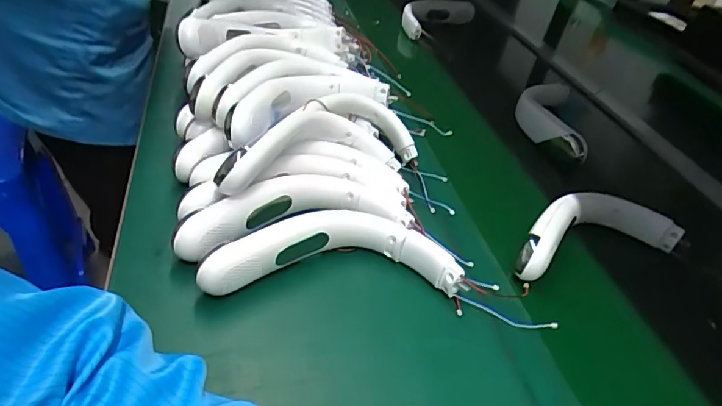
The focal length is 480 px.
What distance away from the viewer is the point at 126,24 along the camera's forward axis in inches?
30.28

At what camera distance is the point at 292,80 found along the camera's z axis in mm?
613

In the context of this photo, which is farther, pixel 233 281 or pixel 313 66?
pixel 313 66

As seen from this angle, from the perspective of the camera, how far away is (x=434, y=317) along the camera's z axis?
45.8 centimetres

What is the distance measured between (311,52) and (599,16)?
1496mm

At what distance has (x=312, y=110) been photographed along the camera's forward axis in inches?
21.67

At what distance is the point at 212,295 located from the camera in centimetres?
44.0

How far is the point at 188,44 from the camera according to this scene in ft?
1.97

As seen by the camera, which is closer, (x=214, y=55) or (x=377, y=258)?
(x=377, y=258)

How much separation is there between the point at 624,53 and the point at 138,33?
1.35 meters

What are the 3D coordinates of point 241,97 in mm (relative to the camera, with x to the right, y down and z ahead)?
(-132, -116, 534)

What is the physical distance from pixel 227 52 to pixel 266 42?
85 mm

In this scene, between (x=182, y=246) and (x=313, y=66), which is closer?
(x=182, y=246)

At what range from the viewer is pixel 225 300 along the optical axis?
0.44m

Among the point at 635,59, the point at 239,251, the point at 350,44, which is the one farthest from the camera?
the point at 635,59

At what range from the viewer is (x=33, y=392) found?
0.743 feet

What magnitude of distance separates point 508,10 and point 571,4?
0.37 metres

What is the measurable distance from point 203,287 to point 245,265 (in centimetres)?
4.0

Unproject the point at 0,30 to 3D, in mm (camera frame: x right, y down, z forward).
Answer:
(-564, -270, 756)

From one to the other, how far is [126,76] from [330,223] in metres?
0.56

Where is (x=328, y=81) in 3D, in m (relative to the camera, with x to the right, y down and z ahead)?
(-0.042, -0.160, 0.635)

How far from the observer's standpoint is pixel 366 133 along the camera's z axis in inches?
23.63

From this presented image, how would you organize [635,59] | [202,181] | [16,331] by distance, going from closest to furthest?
1. [16,331]
2. [202,181]
3. [635,59]
